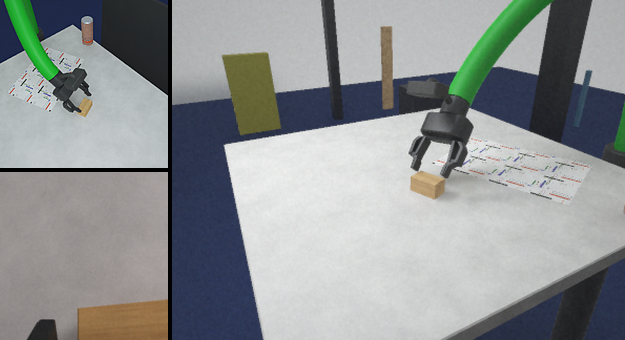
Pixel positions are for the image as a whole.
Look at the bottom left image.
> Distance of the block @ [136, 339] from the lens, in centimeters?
14.4
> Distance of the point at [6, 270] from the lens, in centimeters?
21.3
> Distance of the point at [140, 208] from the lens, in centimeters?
20.1
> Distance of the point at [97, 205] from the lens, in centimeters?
21.1
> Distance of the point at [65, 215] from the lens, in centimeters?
21.5
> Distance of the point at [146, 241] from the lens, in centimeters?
19.2
